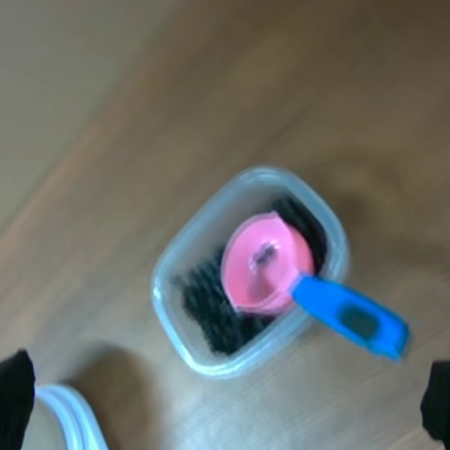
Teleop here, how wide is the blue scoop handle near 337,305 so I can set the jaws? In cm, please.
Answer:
2.6
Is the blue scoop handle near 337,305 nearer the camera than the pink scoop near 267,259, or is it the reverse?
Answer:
blue scoop handle
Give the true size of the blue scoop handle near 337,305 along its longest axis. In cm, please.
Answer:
7.8
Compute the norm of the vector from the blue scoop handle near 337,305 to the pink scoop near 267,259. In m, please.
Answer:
0.104
